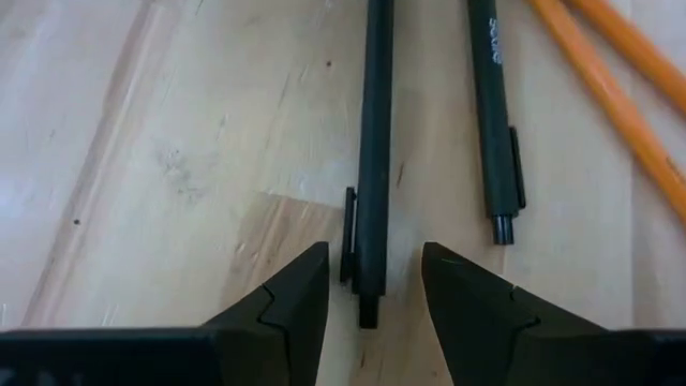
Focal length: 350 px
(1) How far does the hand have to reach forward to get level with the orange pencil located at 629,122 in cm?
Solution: 2.9
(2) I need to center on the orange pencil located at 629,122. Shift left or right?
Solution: right
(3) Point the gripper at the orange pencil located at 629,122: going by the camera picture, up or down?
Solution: up
